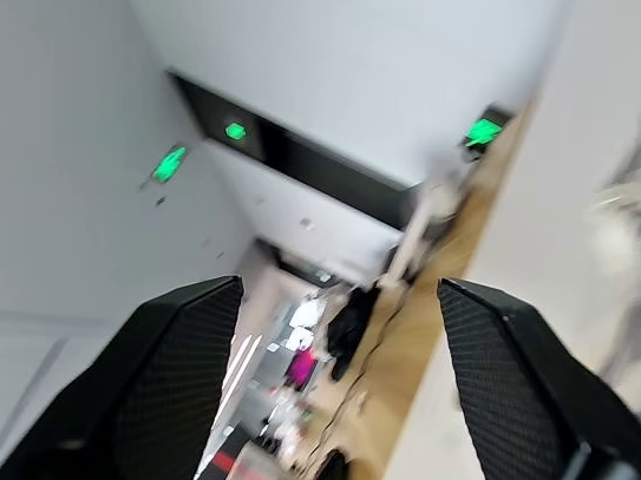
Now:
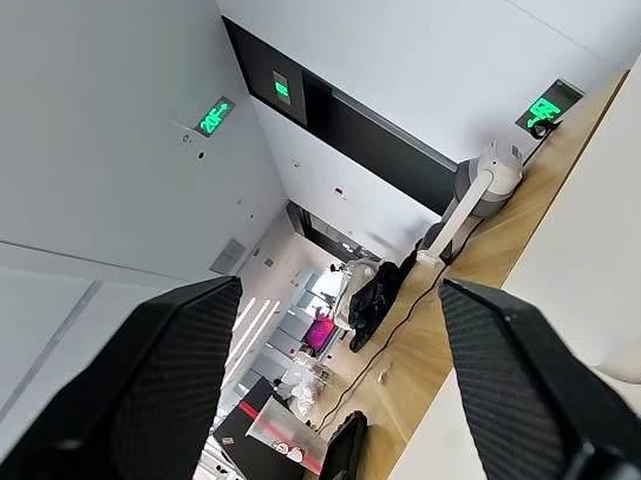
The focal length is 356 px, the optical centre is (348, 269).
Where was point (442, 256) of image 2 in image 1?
[404, 278]
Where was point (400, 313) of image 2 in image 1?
[372, 338]
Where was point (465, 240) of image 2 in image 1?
[420, 261]
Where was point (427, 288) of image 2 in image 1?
[394, 311]
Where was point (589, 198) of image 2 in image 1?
[515, 217]
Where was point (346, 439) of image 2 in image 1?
[327, 479]
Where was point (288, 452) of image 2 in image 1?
out of view
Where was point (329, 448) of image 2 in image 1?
out of view
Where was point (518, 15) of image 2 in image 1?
[447, 47]
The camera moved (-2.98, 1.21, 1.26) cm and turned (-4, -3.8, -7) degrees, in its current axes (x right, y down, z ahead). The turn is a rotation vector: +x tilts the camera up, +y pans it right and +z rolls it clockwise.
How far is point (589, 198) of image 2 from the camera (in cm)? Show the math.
Same point in image 1: (515, 217)
Lens distortion: small
With the camera's turn undone = (515, 217) rotated by (4, 3.8, 7) degrees = (554, 212)
Parallax in x = 554 − 589 = -35 px
Pixels from centre = 554 − 348 = 206 px
Depth = (focal length × move right − pixels from centre × move ahead) / parallax = (356 × (-2.98) − 206 × 1.26) / (-35) = (-1060.88 − 259.56) / (-35) = -1320.44 / (-35) = 37.7 cm
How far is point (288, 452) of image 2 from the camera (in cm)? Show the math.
Same point in image 1: out of view, so can't triangulate
Depth ≈ 68.0 cm
